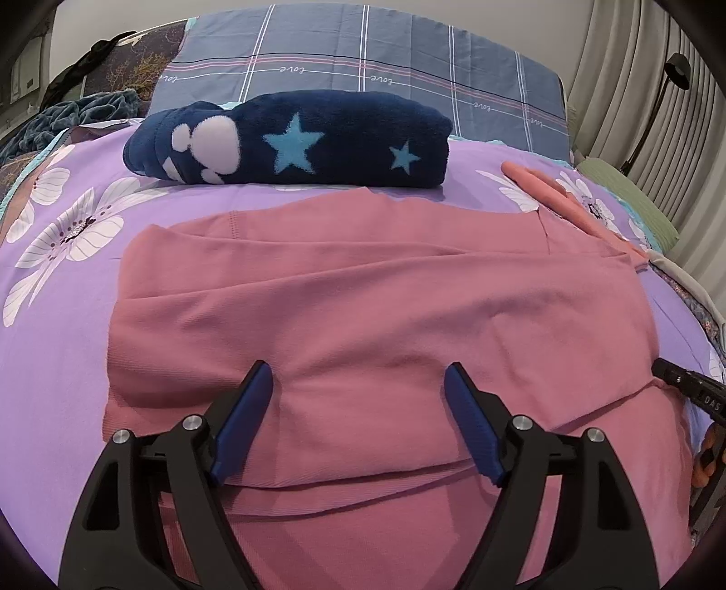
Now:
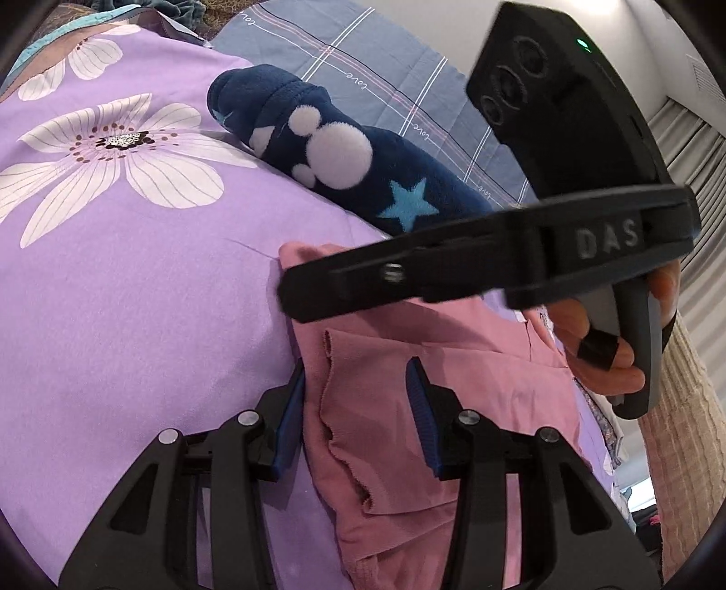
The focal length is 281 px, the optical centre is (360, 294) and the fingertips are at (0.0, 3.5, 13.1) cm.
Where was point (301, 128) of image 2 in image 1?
[181, 145]
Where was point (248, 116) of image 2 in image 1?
[153, 161]
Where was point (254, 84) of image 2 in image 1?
[143, 137]
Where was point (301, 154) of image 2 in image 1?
[196, 163]
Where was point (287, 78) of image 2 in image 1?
[163, 116]
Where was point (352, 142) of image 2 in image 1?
[217, 128]
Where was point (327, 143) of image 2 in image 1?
[202, 142]
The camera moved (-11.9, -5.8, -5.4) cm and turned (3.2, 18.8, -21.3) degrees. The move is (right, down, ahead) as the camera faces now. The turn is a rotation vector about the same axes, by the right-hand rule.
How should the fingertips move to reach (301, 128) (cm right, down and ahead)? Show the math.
Match in image 1: (181, 145)
Lens distortion: too large to triangulate
Depth by eye ~ 21.3 cm
Right of the camera ~ -5.3 cm
Down from the camera ~ -14.7 cm
From the fingertips = (right, down, depth) - fingertips = (-5.3, -14.7, 21.3) - (0.0, 3.5, 13.1) = (-5.3, -18.2, 8.2) cm
Would the fingertips close on that exact spot? no
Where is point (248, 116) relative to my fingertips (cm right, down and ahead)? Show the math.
Match in image 1: (153, 161)
Lens distortion: too large to triangulate
Depth by eye ~ 21.1 cm
Right of the camera ~ -10.6 cm
Down from the camera ~ -16.9 cm
From the fingertips = (right, down, depth) - fingertips = (-10.6, -16.9, 21.1) - (0.0, 3.5, 13.1) = (-10.6, -20.4, 8.0) cm
Would the fingertips close on that exact spot? no
